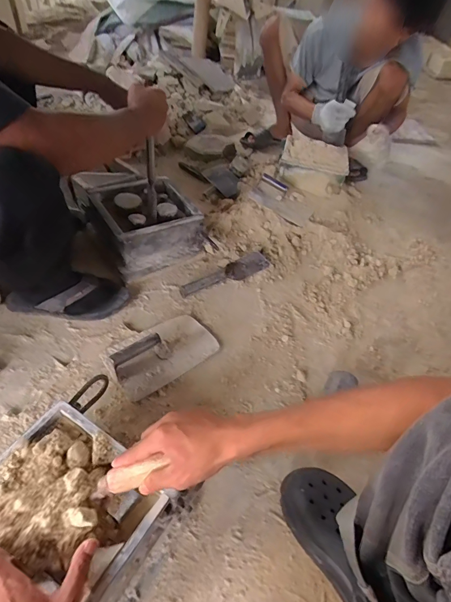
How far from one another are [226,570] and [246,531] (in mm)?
59

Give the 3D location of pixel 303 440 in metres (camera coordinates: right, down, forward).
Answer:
(0.083, 0.147, 0.379)

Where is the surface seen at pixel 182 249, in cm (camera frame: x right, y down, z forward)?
(-11.8, -14.3, 98.8)

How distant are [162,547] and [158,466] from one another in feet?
0.694

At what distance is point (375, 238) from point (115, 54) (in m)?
1.923

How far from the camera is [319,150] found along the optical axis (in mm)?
1212

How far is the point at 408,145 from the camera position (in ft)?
6.079

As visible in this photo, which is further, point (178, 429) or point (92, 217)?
point (92, 217)

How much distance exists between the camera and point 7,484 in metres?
0.475

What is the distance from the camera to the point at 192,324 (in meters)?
0.831

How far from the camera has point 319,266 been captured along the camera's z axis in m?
1.043

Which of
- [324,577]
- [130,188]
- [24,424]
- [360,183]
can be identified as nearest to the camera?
[324,577]

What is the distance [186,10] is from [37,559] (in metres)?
2.397

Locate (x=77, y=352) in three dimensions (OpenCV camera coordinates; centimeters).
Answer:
(-31.5, 11.0, 76.4)

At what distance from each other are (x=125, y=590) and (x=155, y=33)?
2.537 metres

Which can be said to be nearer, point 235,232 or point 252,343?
point 252,343

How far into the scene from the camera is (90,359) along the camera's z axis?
755 millimetres

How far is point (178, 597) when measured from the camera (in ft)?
1.677

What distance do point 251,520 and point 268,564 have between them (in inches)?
2.48

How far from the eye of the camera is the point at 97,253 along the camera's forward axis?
38.38 inches

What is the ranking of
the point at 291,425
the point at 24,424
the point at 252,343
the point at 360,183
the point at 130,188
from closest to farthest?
the point at 291,425 < the point at 24,424 < the point at 252,343 < the point at 130,188 < the point at 360,183

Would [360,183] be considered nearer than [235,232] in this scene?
No

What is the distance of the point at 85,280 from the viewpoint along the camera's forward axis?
816 mm
